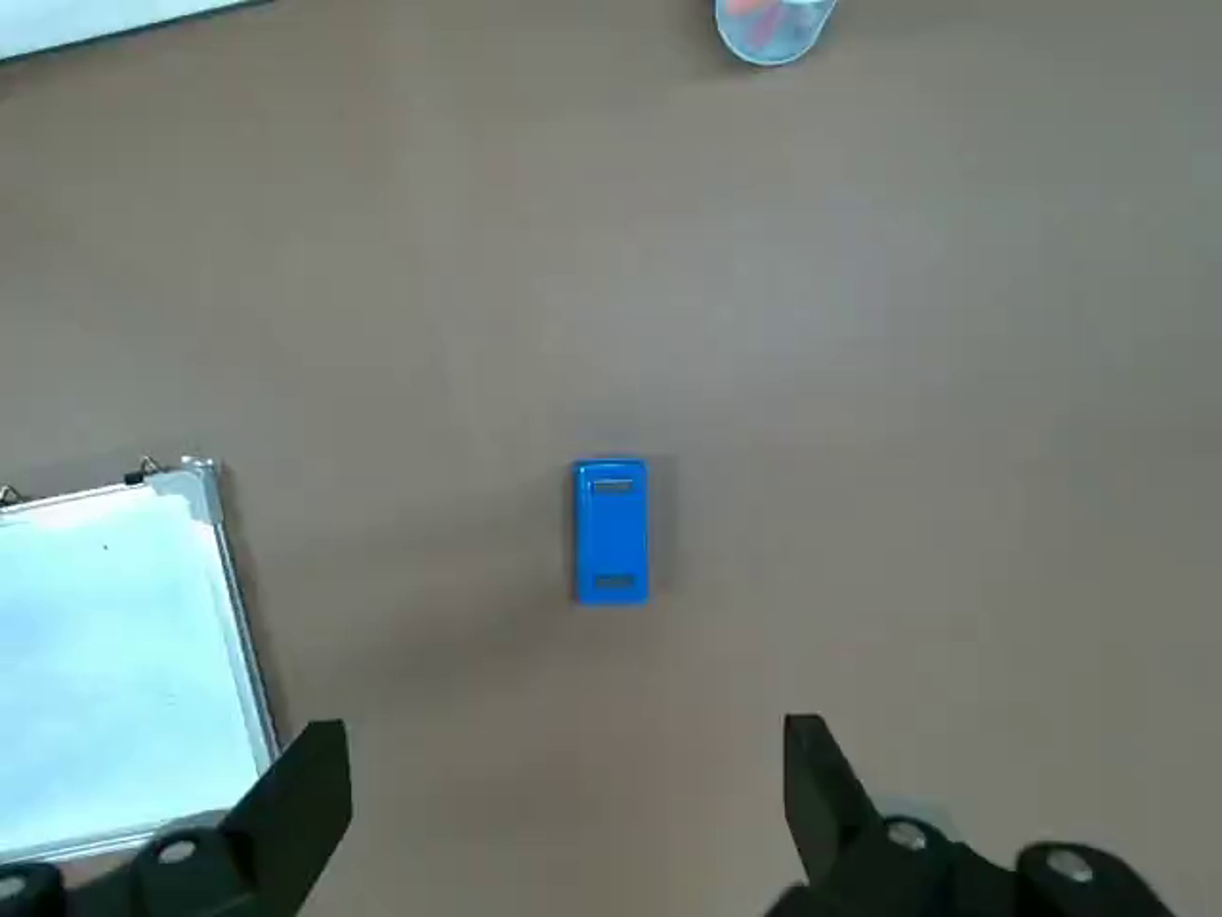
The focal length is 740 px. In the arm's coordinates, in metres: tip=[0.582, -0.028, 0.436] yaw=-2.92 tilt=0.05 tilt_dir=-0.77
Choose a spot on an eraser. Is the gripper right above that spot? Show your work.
Eraser: pixel (611, 532)
Where the gripper would land: (619, 498)
Gap right in the picture ≈ -0.007 m
Gap up in the picture ≈ -0.025 m
Picture right, in the arm's axes = (cos(yaw), sin(yaw)) = (cos(-2.92), sin(-2.92)) = (-0.976, -0.220)
Picture up, in the arm's axes = (-sin(yaw), cos(yaw)) = (0.220, -0.976)
Move = gap right × picture right + gap up × picture up = -0.007 × (-0.976, -0.220) + (-0.025) × (0.220, -0.976) = (0.001, 0.026) m
Target = tip + move = (0.582, -0.028) + (0.001, 0.026) = (0.583, -0.002) m
Distance to move = √(0.001² + 0.026²) = 0.026 m
Lined up (within 0.02 m)? 0.026 ≥ 0.02, so no
